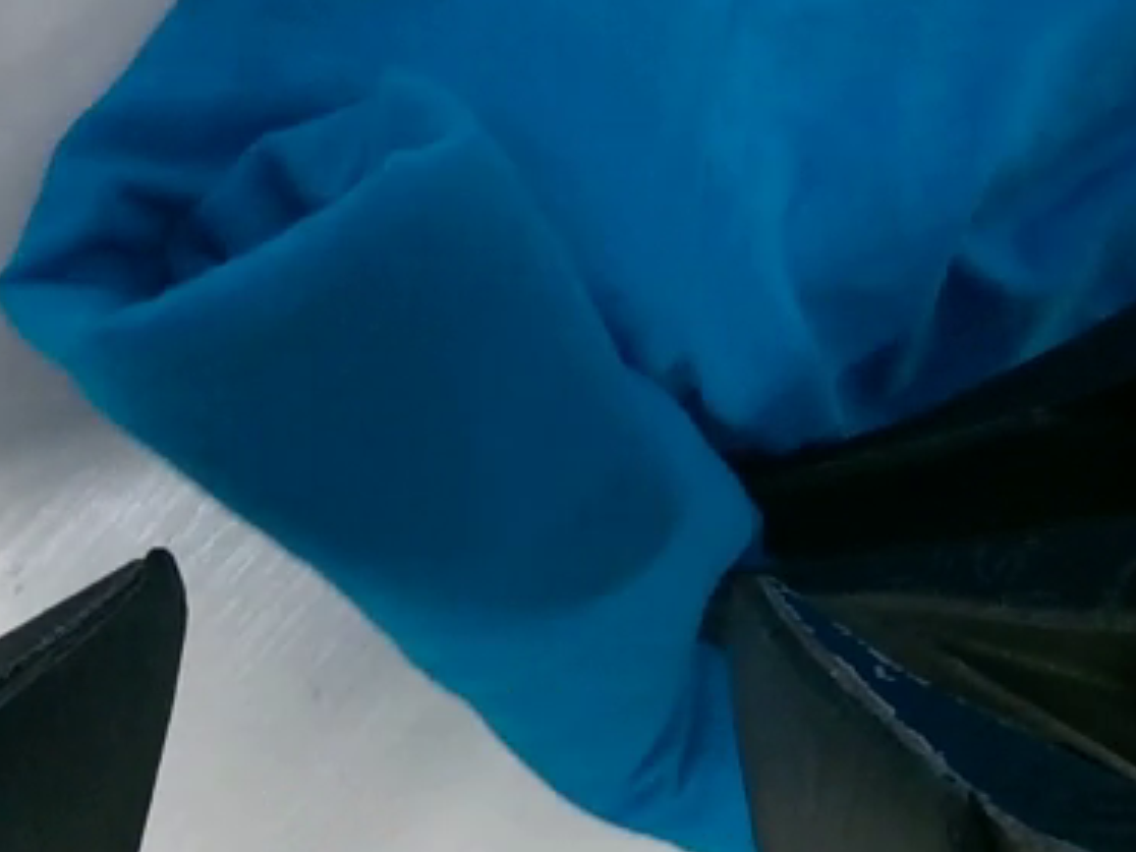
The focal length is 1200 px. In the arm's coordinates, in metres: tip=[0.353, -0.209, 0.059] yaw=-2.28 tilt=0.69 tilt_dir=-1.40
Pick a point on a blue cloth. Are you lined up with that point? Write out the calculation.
Blue cloth: at (639, 99)
Going straight down, the gripper lands at: (398, 542)
Gap right in the image ≈ 0.045 m
Gap up in the image ≈ 0.056 m
Image right, in the arm's axes = (cos(yaw), sin(yaw)) = (cos(-2.28), sin(-2.28)) = (-0.651, -0.759)
Image up, in the arm's axes = (-sin(yaw), cos(yaw)) = (0.759, -0.651)
Move = gap right × image right + gap up × image up = 0.045 × (-0.651, -0.759) + 0.056 × (0.759, -0.651) = (0.013, -0.071) m
New position = tip + move = (0.353, -0.209) + (0.013, -0.071) = (0.366, -0.280) m
Length of the move = √(0.013² + (-0.071)²) = 0.072 m
Lined up (within 0.02 m)? 0.072 ≥ 0.02, so no
